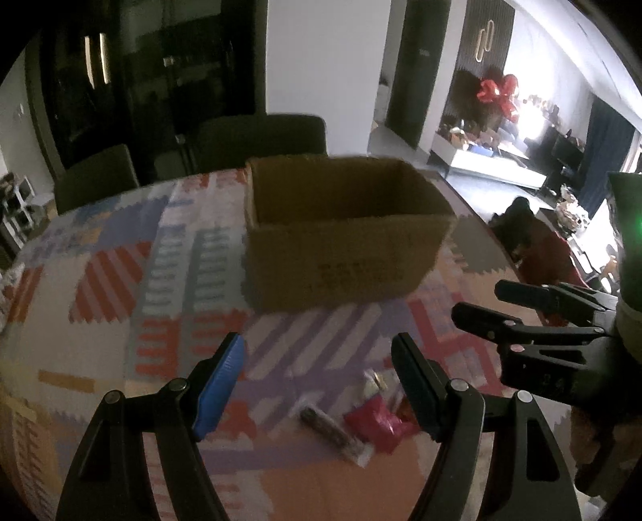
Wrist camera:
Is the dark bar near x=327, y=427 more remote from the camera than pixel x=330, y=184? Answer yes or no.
No
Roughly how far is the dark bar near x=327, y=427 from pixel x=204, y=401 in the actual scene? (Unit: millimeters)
207
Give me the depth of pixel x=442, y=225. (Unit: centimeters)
24.6
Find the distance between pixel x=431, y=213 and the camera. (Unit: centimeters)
29.5
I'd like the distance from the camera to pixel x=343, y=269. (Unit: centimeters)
27.3
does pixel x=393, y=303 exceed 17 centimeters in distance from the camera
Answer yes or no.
Yes
